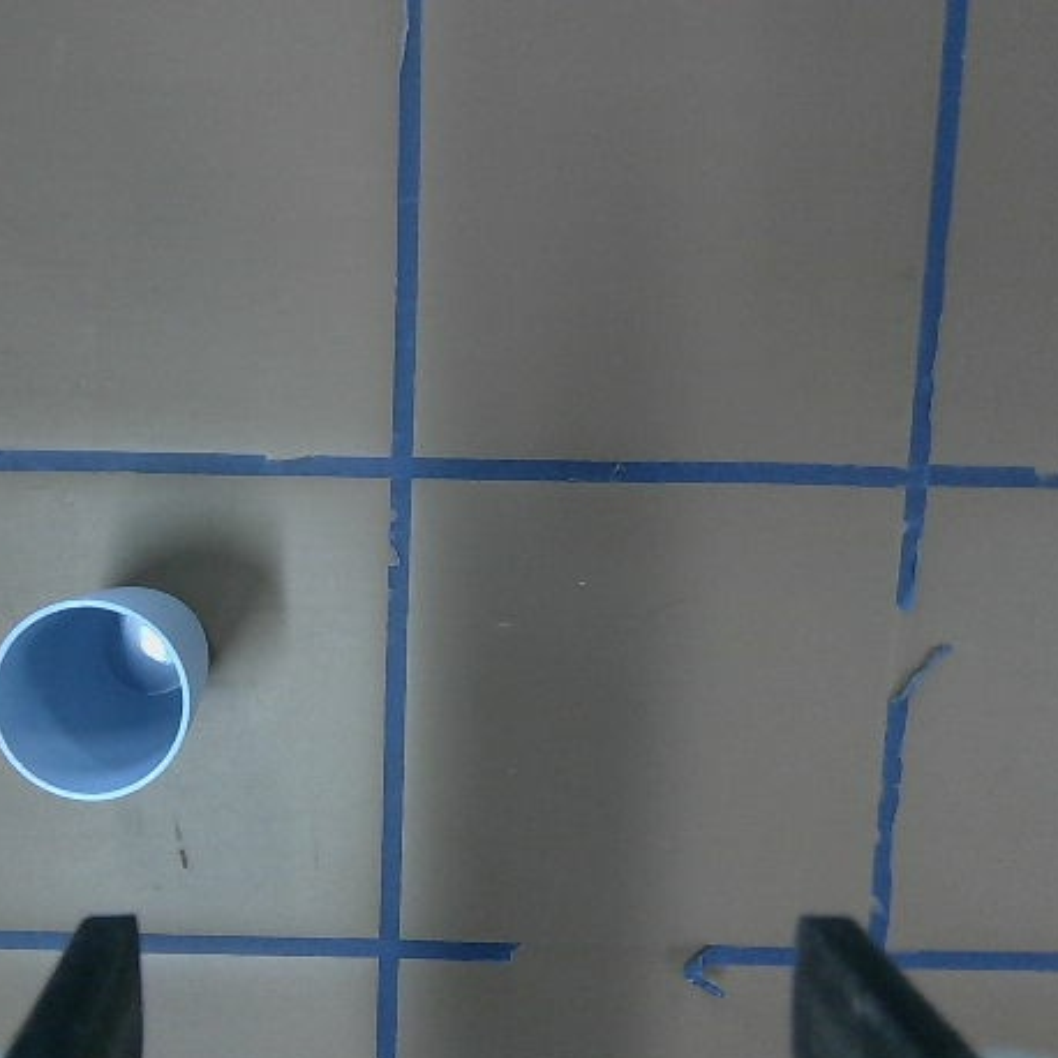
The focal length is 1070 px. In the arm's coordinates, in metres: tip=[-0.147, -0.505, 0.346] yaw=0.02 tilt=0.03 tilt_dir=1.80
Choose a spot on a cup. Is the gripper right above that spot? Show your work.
Cup: at (95, 691)
Going straight down, the gripper lands at: (413, 619)
Gap right in the image ≈ -0.149 m
Gap up in the image ≈ -0.029 m
Image right, in the arm's axes = (cos(yaw), sin(yaw)) = (cos(0.02), sin(0.02)) = (1.000, 0.020)
Image up, in the arm's axes = (-sin(yaw), cos(yaw)) = (-0.020, 1.000)
Move = gap right × image right + gap up × image up = -0.149 × (1.000, 0.020) + (-0.029) × (-0.020, 1.000) = (-0.148, -0.032) m
Goal = tip + move = (-0.147, -0.505) + (-0.148, -0.032) = (-0.295, -0.537) m
Distance to move = √((-0.148)² + (-0.032)²) = 0.151 m
Lined up (within 0.02 m)? 0.151 ≥ 0.02, so no
